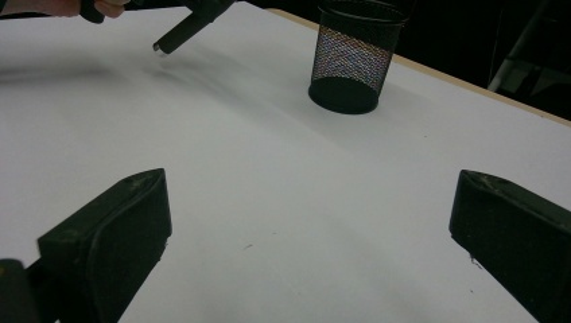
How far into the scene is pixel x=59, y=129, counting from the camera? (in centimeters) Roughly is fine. It's about 25cm away.
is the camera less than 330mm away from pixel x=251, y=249 Yes
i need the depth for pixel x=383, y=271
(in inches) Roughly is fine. I'd say 7in.
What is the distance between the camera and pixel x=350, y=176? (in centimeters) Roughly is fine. It's roughly 24cm from the lens.
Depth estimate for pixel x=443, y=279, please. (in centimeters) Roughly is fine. Its depth is about 18cm.
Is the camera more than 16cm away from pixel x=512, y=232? No
